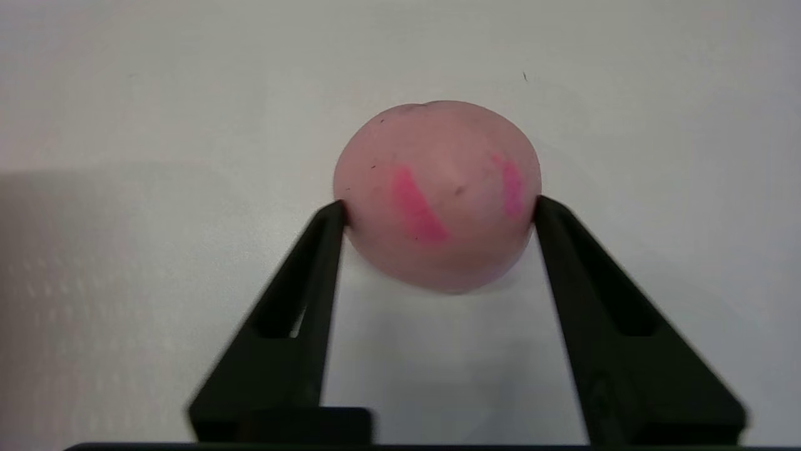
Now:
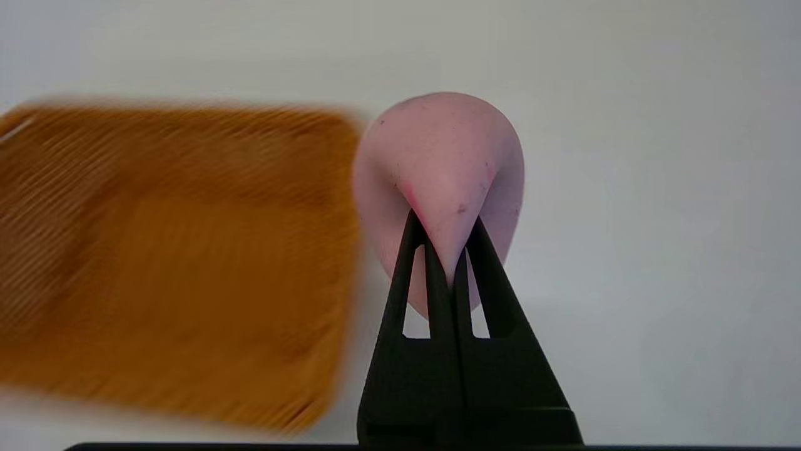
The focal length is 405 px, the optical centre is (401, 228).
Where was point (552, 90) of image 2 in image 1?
out of view
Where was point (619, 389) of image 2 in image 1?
out of view
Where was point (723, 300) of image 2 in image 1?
[690, 291]
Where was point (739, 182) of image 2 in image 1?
[700, 61]
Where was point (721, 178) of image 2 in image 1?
[670, 58]
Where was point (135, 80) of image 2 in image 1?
out of view
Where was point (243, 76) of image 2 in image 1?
out of view
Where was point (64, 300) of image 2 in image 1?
out of view
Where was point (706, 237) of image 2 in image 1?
[655, 174]
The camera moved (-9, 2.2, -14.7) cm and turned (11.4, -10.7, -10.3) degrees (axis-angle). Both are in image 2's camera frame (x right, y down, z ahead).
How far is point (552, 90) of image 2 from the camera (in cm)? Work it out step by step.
Same point in image 1: out of view, so can't triangulate
Estimated depth ≈ 33.5 cm
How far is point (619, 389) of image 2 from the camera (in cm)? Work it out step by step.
Same point in image 1: out of view, so can't triangulate
Estimated depth ≈ 25.1 cm
